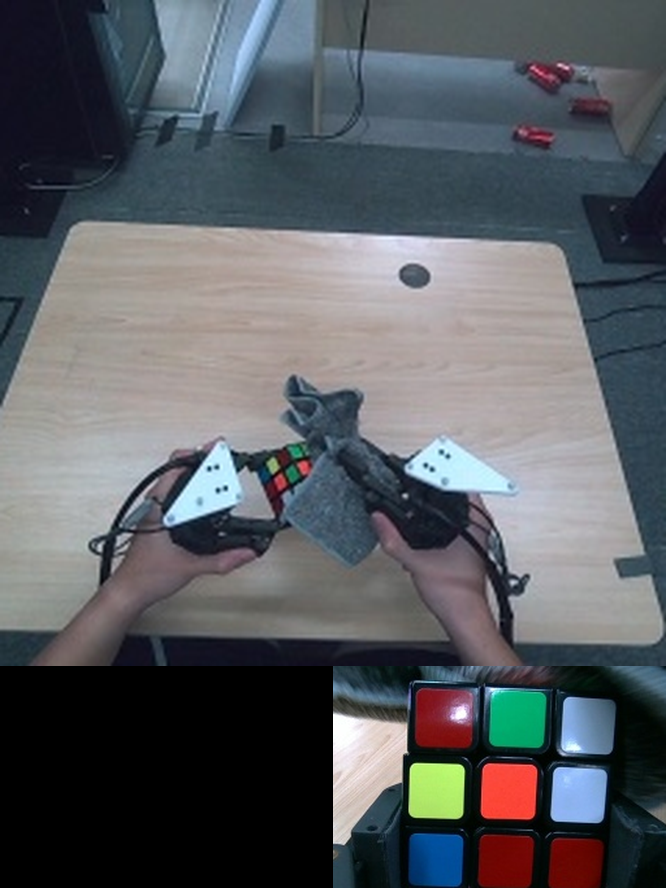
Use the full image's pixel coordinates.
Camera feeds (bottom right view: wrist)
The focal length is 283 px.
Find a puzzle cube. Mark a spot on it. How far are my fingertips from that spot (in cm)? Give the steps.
Where the fingertips would meet: at (492, 815), depth: about 11.4 cm
Puzzle cube: at (507, 787), depth: about 8.3 cm
Forward = object depth - fingertip depth = 8.3 - 11.4 = -3.1 cm
Right of the fingertips: about 0.2 cm
Down from the fingertips: about -1.0 cm
Total distance = sqrt(forward^2 + right^2 + down^2) = sqrt((-3.1)^2 + 0.2^2 + (-1.0)^2) = 3.3 cm
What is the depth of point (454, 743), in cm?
8.3
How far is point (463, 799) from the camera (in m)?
0.083
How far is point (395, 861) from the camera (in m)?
0.081
